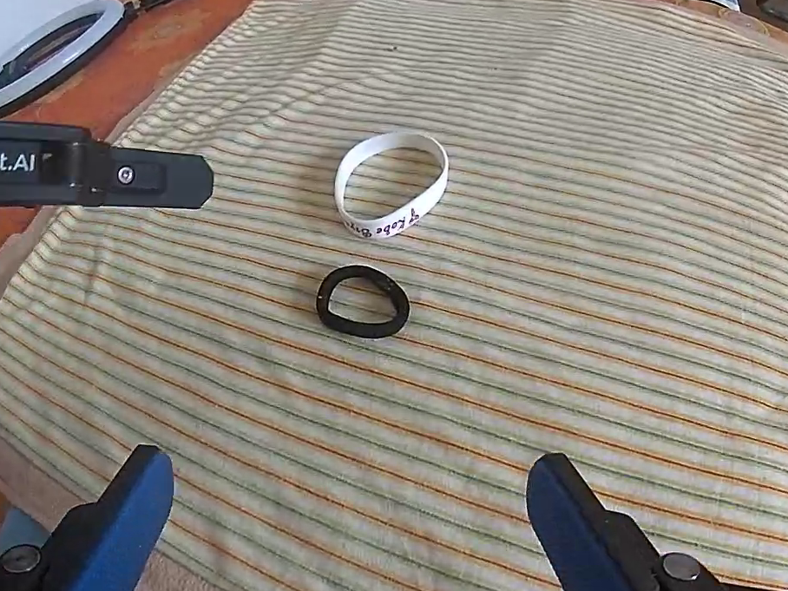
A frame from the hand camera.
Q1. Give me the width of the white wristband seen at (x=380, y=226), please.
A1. The physical width of the white wristband seen at (x=380, y=226) comes out to 0.066 m.

